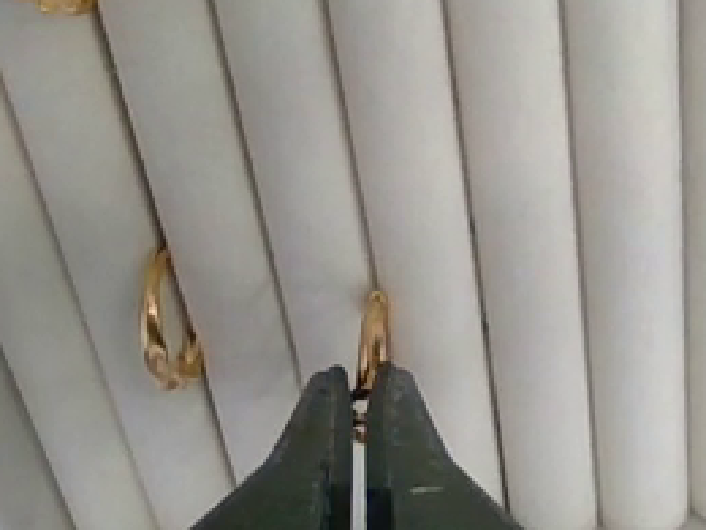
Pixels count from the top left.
Prompt: The point at x=338, y=441 — depth? [centimetres] Digits only.
Response: 11.5

Prompt: Work out how far the point at x=294, y=354 is from the camera's viewpoint. [centimetres] Digits only.
Response: 16.7

Prompt: How far is the point at x=582, y=417 from me, looking through this camera? [centimetres] Digits only.
Response: 16.8

Prompt: Find the distance between the point at x=259, y=123 and the camera. [centimetres] Digits only.
Response: 14.6

Prompt: what's the real distance the point at x=161, y=243 to the point at x=582, y=417
[centimetres] Digits only.
Response: 7.1

Prompt: How far is it from the point at x=259, y=123 over to the point at x=186, y=281? [centimetres] Digits only.
Response: 2.8

Prompt: How far is the point at x=186, y=281 from me, looking through this camera? [centimetres] Digits only.
Response: 16.0

Prompt: Tell me how far into the scene the point at x=205, y=251 sits, measured from the camera. [centimetres] Digits only.
Response: 15.7

